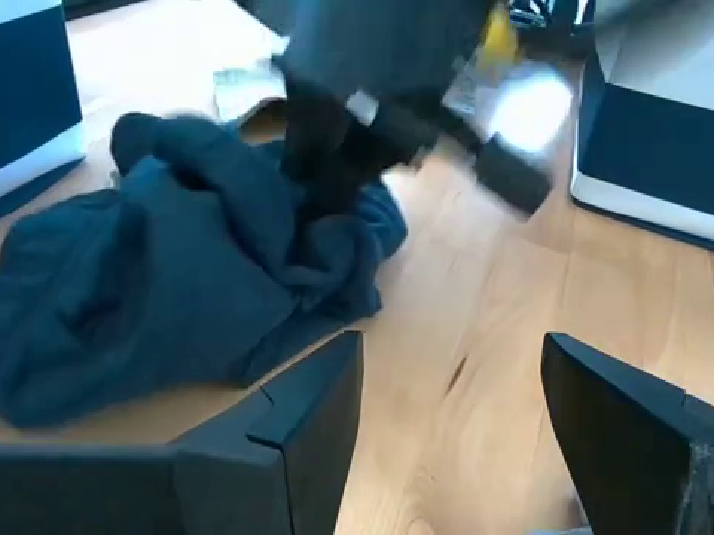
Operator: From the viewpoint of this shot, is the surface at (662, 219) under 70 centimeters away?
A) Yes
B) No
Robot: A
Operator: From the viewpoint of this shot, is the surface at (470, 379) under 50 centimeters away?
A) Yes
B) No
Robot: A
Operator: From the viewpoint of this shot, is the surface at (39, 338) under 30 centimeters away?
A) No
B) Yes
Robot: B
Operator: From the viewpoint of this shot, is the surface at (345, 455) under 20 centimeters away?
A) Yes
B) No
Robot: A
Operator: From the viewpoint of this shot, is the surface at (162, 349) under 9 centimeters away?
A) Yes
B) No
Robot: B
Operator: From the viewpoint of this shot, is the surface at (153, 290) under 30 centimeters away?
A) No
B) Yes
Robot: B
